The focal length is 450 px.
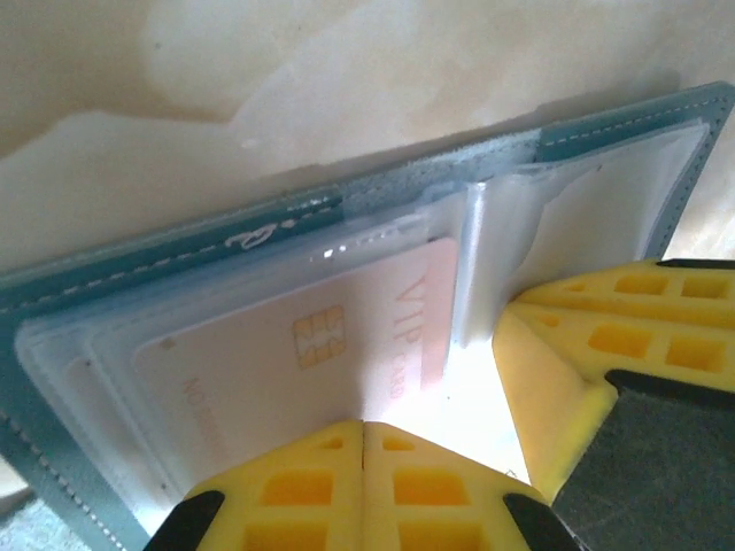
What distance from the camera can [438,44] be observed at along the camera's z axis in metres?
0.07

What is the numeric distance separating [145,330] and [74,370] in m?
0.01

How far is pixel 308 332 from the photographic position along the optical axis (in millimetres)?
79

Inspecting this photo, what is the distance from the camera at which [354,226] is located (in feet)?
0.25

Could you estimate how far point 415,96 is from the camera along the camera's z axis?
7.2 centimetres

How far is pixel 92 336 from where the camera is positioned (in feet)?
0.21

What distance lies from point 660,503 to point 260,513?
0.07m

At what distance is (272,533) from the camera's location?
0.199ft

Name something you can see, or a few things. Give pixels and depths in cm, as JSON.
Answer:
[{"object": "pale credit card", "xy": [288, 357], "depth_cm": 8.0}]

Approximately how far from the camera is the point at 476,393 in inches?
4.71

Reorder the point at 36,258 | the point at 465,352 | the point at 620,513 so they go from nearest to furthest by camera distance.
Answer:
the point at 36,258
the point at 620,513
the point at 465,352

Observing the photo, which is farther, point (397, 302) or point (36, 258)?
point (397, 302)

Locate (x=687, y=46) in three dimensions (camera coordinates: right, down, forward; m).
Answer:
(0.072, -0.051, 0.098)

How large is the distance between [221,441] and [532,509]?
0.05m

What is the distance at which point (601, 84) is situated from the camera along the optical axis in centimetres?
9.1

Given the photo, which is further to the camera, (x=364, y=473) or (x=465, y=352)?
(x=465, y=352)

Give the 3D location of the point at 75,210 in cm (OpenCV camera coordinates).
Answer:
(-3.6, -0.9, 5.7)

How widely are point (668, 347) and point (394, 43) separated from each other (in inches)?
2.81
